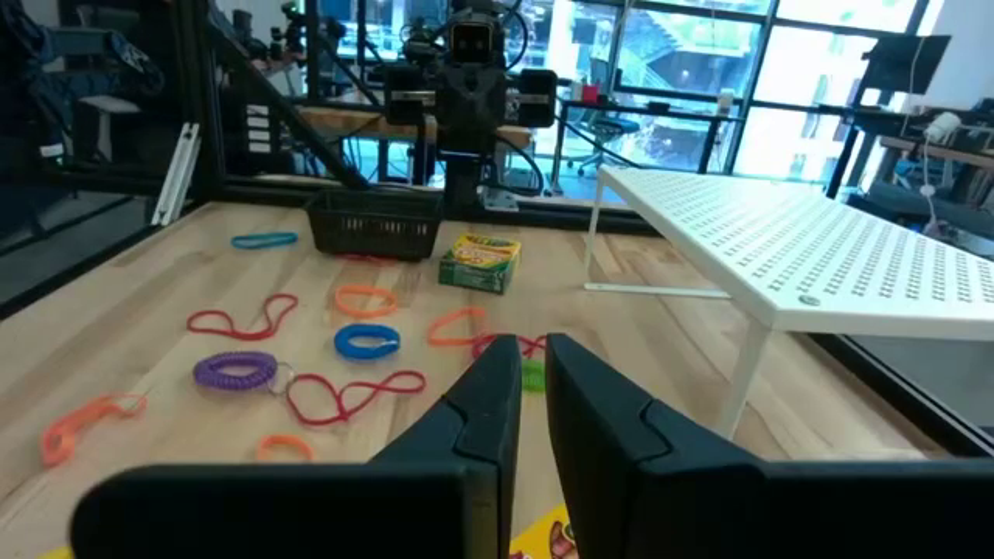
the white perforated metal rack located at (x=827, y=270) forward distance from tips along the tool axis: 18 centimeters
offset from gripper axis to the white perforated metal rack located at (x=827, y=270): right: 18 centimeters; down: 4 centimeters
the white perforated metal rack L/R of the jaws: right
